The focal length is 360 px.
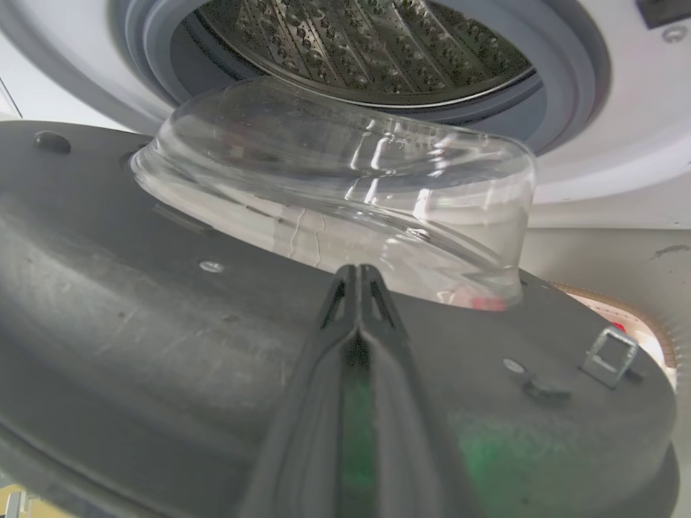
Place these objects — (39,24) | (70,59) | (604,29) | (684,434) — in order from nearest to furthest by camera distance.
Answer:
(604,29), (39,24), (70,59), (684,434)

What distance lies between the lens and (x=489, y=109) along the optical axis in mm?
322

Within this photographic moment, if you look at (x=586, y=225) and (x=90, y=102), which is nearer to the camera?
(x=90, y=102)

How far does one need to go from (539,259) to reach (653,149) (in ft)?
1.27

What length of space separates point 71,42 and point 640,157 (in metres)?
0.44

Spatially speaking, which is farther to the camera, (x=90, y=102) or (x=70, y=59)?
(x=90, y=102)

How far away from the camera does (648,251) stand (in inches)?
19.77

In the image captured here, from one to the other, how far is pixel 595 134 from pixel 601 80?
0.237 feet

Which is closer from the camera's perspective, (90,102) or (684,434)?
(90,102)

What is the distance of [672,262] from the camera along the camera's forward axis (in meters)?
0.48

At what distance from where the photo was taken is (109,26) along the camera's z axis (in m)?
0.22

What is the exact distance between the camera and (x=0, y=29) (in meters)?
0.22

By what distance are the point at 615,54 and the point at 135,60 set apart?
31.7 centimetres

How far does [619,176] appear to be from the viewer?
0.30 metres

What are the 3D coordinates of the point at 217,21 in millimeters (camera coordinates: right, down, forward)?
(-124, -231, 339)

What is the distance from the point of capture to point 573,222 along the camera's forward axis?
1.756 ft

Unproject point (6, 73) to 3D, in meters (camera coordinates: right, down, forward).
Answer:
(-0.278, -0.153, 0.281)

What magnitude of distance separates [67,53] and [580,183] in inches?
18.03

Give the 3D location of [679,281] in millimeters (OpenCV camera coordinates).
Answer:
(465, 32, 471)

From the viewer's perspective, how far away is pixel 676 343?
18.37 inches

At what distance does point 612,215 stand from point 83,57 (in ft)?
1.94

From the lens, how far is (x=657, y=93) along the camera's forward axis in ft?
0.66

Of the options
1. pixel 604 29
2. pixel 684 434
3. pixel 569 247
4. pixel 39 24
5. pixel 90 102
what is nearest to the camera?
pixel 604 29
